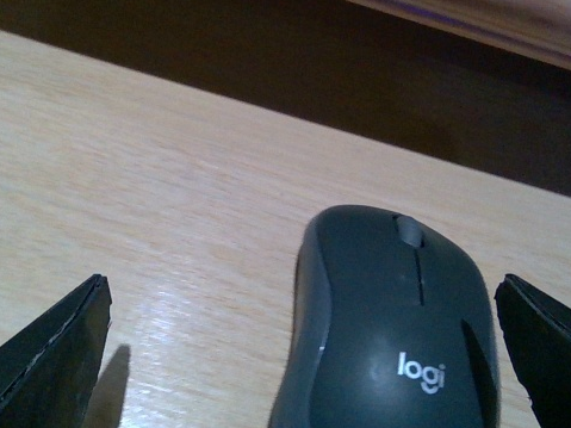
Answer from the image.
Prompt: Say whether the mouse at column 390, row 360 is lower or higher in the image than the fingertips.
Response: Lower

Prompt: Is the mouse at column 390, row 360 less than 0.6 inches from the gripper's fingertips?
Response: Nope

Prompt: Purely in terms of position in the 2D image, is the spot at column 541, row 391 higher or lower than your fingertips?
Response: Lower

